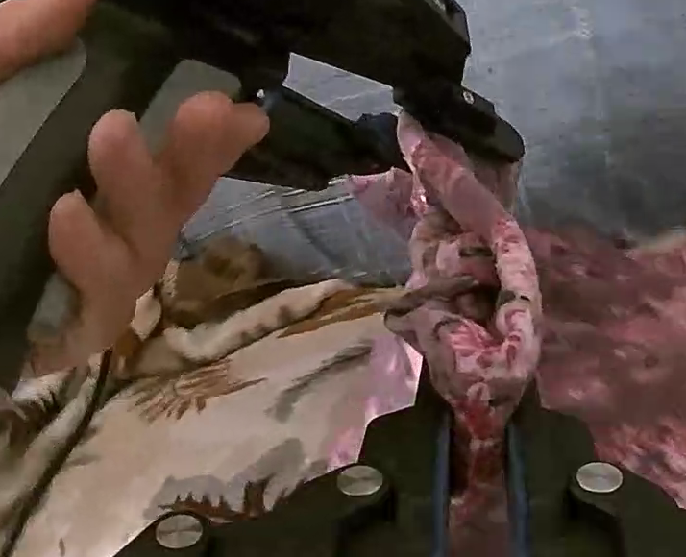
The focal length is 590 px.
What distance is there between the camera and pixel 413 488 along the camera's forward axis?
8.6 centimetres

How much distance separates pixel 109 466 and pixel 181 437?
6.5cm

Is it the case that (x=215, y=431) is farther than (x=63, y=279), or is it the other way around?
(x=215, y=431)

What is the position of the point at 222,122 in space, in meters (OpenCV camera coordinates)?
(-0.027, -0.033, 0.124)

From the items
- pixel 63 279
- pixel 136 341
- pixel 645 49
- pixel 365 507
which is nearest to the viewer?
pixel 365 507

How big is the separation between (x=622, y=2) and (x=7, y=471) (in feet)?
1.874

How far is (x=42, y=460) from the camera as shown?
1.355ft

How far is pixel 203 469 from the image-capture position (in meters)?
0.357

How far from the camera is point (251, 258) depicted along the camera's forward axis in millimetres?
559

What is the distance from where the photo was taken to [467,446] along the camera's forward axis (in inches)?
3.89

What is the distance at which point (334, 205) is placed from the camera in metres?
0.505

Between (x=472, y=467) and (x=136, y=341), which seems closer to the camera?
(x=472, y=467)

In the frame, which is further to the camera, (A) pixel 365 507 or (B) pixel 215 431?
(B) pixel 215 431

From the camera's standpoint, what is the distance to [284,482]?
1.039ft

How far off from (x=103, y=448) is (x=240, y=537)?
400 millimetres

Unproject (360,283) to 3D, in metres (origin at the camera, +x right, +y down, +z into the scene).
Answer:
(0.015, 0.005, 0.517)

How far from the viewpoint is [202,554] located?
0.073 m

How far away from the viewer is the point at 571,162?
0.396 meters

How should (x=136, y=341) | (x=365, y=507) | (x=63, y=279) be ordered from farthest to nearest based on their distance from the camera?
(x=136, y=341) > (x=63, y=279) > (x=365, y=507)

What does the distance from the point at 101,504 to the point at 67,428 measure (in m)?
0.109

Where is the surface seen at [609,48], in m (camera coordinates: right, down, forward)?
(0.183, -0.160, 0.360)

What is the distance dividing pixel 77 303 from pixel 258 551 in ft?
0.240

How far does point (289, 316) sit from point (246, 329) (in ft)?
0.130
